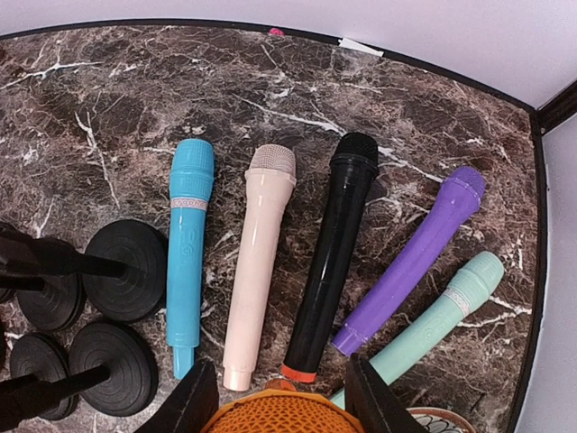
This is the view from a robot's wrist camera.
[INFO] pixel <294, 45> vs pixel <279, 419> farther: pixel <294, 45>
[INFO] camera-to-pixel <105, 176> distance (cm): 32.5
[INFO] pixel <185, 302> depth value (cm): 26.5
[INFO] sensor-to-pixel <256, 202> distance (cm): 27.7
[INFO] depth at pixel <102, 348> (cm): 26.3
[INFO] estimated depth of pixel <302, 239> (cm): 30.9
